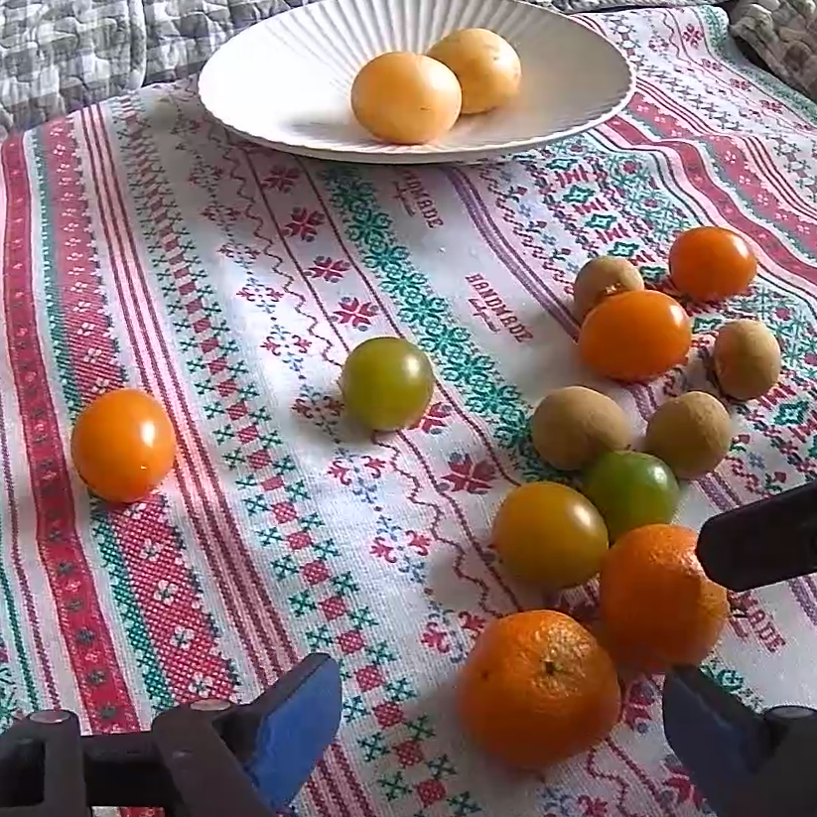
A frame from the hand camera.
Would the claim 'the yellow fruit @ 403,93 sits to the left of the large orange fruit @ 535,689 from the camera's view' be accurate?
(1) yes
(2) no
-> 1
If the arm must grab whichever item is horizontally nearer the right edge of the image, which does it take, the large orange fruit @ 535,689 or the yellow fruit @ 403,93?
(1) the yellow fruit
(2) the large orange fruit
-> 2
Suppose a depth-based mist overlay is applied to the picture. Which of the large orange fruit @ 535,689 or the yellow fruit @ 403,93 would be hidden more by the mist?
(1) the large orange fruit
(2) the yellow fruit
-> 2
